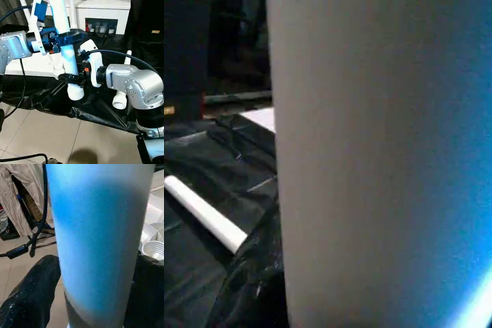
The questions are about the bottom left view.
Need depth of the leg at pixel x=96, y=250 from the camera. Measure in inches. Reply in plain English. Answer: Close to 2.2 inches.
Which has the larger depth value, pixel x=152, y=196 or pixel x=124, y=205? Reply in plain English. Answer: Pixel x=152, y=196 lies farther out.
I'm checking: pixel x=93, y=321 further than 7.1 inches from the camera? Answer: no
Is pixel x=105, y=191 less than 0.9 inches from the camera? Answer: no
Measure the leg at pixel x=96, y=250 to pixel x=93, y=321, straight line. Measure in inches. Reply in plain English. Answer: 1.9 inches
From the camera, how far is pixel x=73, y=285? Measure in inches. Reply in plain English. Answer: About 2.7 inches from the camera.
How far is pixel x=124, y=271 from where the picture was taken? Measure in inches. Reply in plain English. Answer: The camera is 2.5 inches from pixel x=124, y=271.
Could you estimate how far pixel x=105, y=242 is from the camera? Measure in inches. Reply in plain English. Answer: 2.1 inches from the camera.
